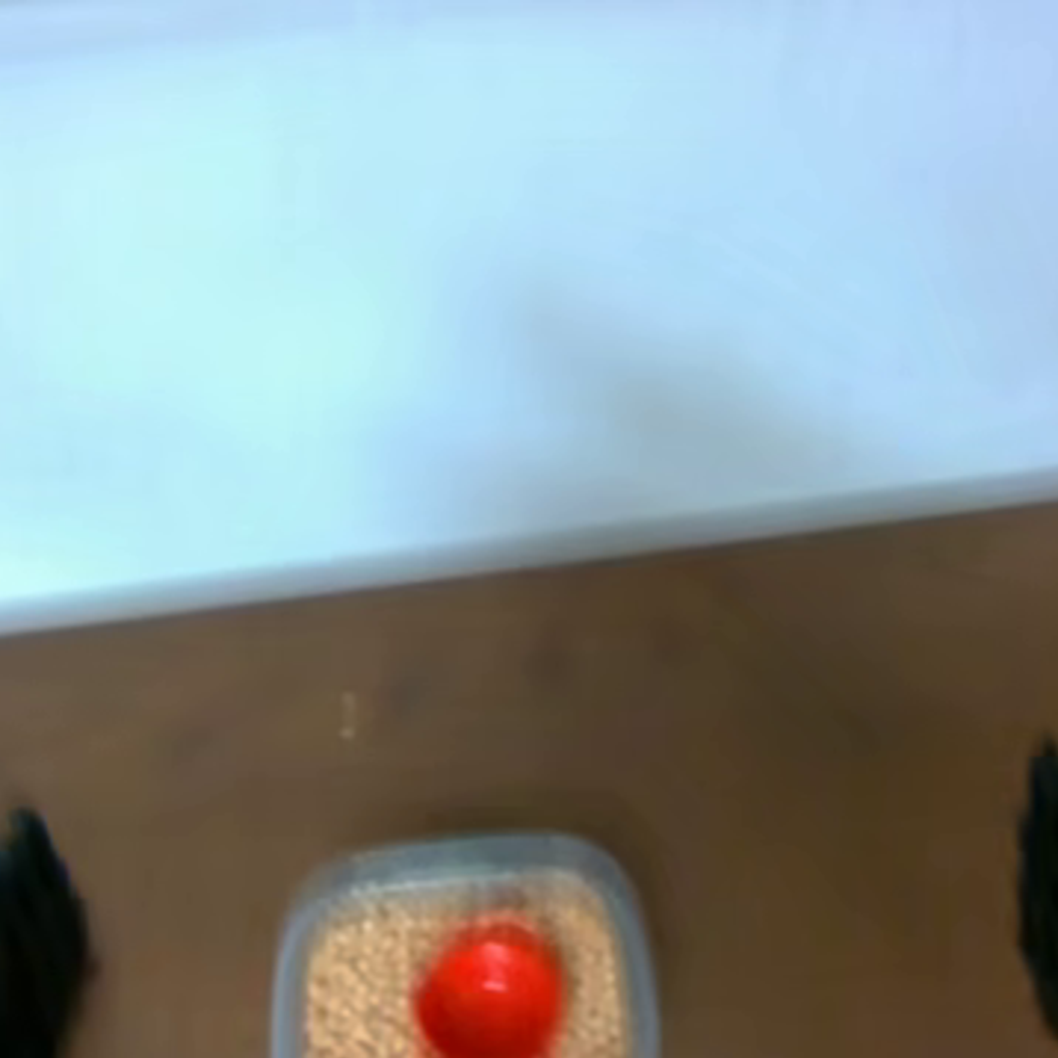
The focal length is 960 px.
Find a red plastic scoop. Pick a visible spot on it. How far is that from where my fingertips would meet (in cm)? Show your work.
Where the fingertips would meet: pixel (509, 880), depth ≈ 9.5 cm
Red plastic scoop: pixel (492, 994), depth ≈ 41.8 cm
Ahead = object depth - fingertip depth = 41.8 - 9.5 = 32.3 cm
Right of the fingertips ≈ -0.8 cm
Down from the fingertips ≈ 16.9 cm
Distance = √(ahead² + right² + down²) = √(32.3² + (-0.8)² + 16.9²) = 36.5 cm
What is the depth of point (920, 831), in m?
0.513
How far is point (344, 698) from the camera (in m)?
0.572
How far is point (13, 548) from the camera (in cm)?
55.9
